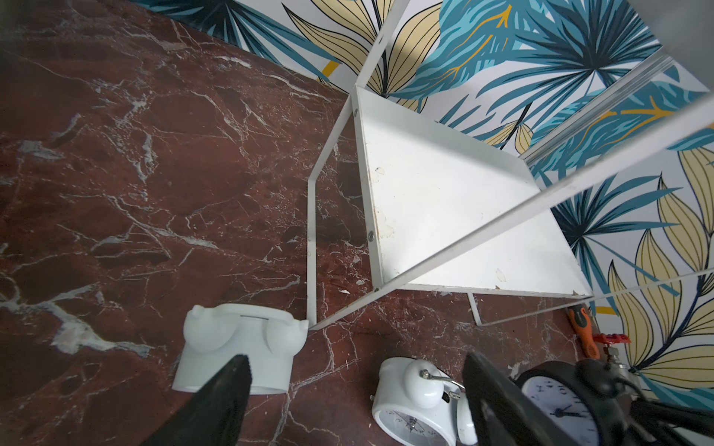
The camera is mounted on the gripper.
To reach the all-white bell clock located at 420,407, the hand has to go right.
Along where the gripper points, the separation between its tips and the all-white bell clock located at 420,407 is 64 millimetres.
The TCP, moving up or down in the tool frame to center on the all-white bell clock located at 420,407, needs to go 147 millimetres down.
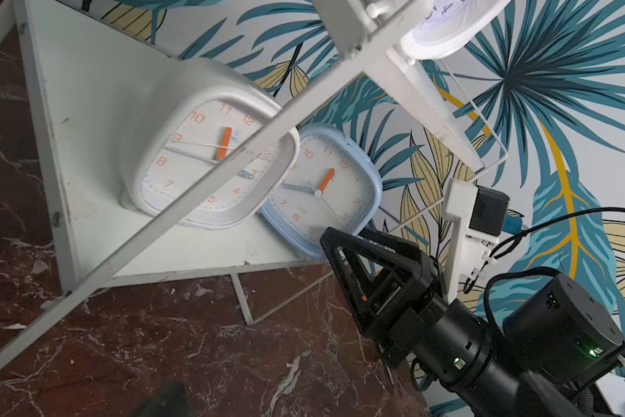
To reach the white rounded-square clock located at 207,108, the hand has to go left.
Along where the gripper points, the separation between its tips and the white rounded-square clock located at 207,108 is 145 millimetres.
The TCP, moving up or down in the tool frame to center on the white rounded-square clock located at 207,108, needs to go 21 millimetres up.
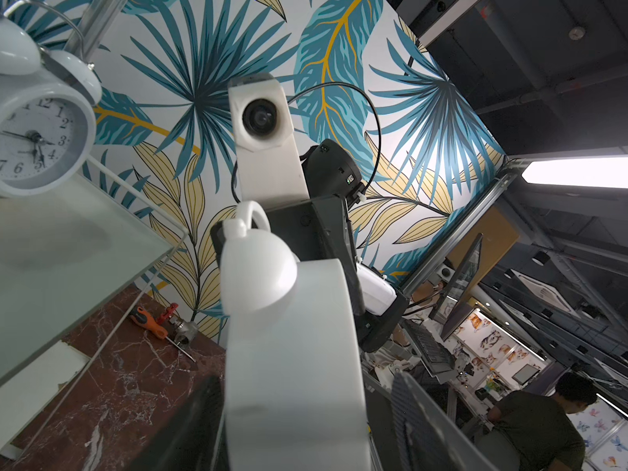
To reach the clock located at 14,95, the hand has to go left.
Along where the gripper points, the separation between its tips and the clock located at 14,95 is 102 millimetres.
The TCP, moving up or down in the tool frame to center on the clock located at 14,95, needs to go 87 millimetres up.
